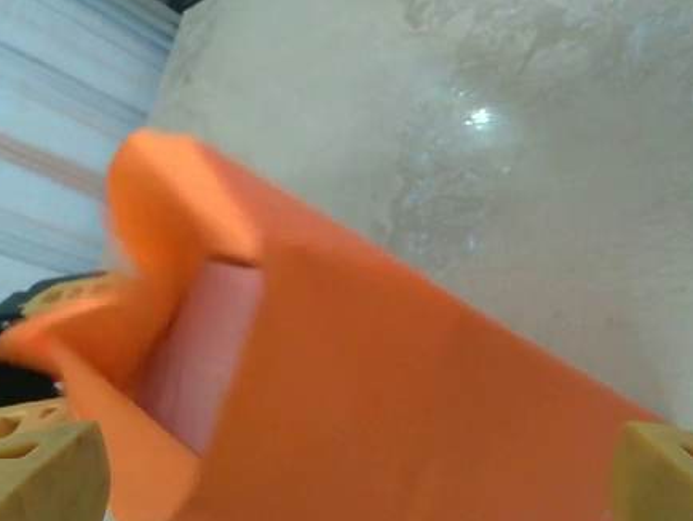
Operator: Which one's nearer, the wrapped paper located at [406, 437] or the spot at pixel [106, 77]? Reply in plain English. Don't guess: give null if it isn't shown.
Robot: The wrapped paper located at [406, 437] is nearer the lens.
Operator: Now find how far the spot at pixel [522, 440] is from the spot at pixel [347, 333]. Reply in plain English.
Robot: Estimated: 73 mm.
